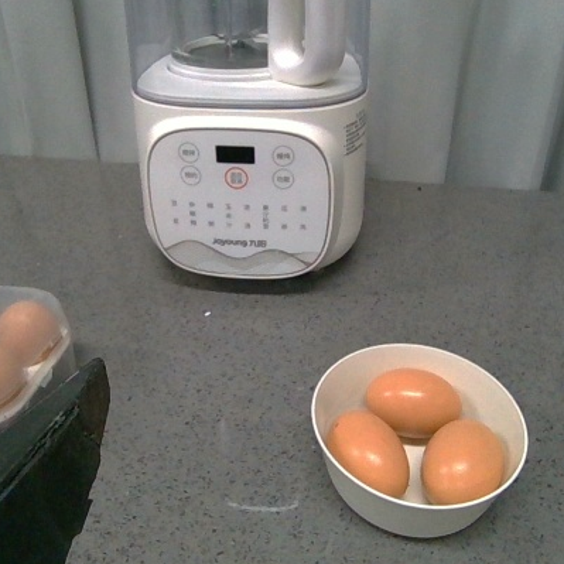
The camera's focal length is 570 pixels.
The egg located at (465, 453) is located 244 millimeters from the end effector's fingertips.
For the fingers to line up with the bowl located at (409, 516), the hand should shift 57 millimeters right.
The vertical component of the bowl located at (409, 516)'s offset from the gripper axis, in the wrist image, is 194 millimeters down.
Looking down the gripper's axis, the fingertips are behind the bowl located at (409, 516) by 104 millimeters.
